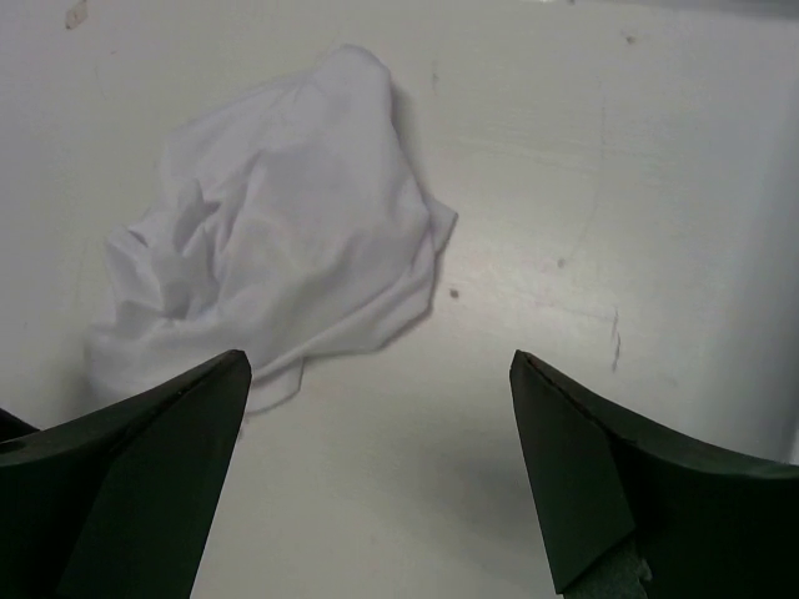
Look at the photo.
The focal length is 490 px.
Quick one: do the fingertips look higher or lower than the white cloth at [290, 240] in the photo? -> lower
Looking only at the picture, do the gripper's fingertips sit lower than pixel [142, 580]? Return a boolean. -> false
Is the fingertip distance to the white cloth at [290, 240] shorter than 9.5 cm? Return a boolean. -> false
